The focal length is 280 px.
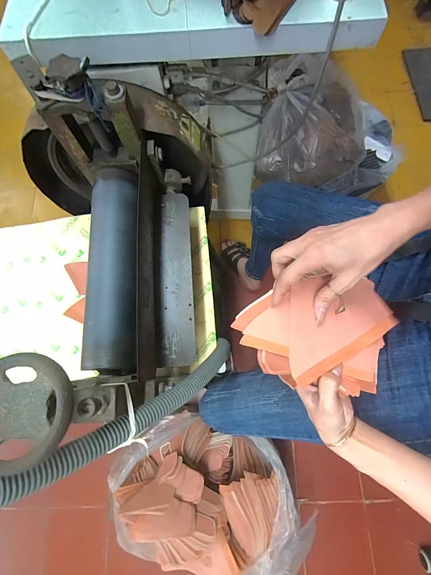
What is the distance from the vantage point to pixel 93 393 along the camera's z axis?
0.826 ft

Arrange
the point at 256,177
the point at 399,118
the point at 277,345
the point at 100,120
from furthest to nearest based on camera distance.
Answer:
the point at 399,118 > the point at 256,177 > the point at 100,120 > the point at 277,345

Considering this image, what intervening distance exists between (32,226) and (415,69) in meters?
1.758

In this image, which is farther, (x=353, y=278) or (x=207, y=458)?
(x=207, y=458)

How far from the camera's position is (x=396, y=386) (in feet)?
1.232

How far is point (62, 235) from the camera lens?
585mm

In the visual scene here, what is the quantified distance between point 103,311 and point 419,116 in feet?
5.033

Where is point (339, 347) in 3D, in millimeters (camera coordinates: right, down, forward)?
(144, 70, 324)

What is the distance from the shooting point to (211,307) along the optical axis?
0.523m

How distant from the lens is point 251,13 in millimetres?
361

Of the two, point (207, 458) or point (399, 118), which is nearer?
point (207, 458)

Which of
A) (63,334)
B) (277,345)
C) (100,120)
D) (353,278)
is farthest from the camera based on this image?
(63,334)

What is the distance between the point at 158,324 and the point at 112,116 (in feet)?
0.968

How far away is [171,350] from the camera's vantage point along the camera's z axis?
42.7 cm

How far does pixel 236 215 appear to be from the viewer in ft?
3.386

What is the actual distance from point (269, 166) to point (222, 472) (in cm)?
86.8

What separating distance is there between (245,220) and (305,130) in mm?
404

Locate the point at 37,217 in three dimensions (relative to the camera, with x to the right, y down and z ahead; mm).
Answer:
(-721, -282, 1131)

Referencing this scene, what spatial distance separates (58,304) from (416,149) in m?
1.460

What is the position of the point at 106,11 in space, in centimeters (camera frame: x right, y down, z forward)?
(-15.6, -39.6, 39.9)

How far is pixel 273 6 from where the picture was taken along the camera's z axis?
14.40 inches

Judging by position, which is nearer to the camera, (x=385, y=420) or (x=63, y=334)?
(x=385, y=420)

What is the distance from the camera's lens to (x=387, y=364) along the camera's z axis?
1.263ft
